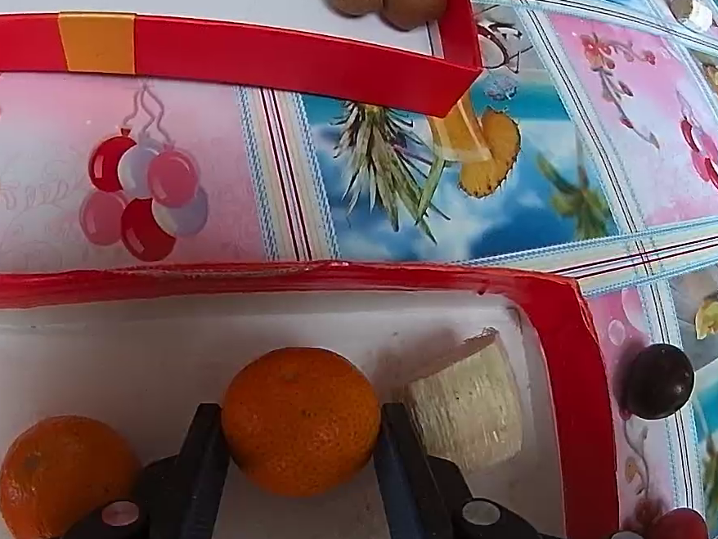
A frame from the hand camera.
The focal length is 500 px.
Horizontally in the image, the pale cut chunk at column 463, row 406 is, relative to the tomato at column 676, row 535, to the left.
If the robot picked up the small orange at column 299, row 416, it would carry it to the pale cut chunk by moving it to the right in the frame.
Considering only the image's vertical axis, the way the tomato at column 676, row 535 lies from the pale cut chunk is down.
For the small orange at column 299, row 416 versus the tomato at column 676, row 535 in the camera frame, the vertical direction is up.
